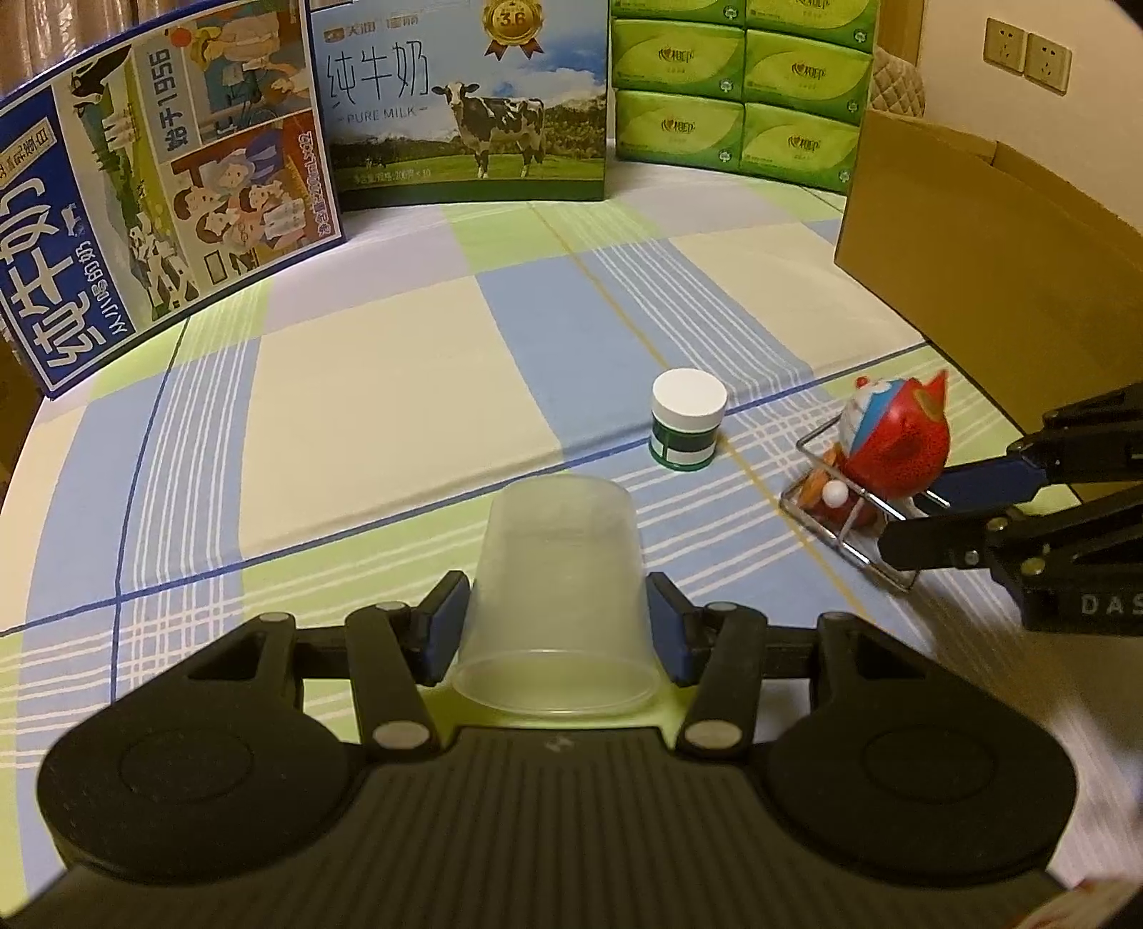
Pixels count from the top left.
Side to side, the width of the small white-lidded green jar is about 3 cm.
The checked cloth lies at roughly 26 cm from the camera.
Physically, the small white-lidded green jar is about 4 cm in length.
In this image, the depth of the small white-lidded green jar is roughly 20 cm.
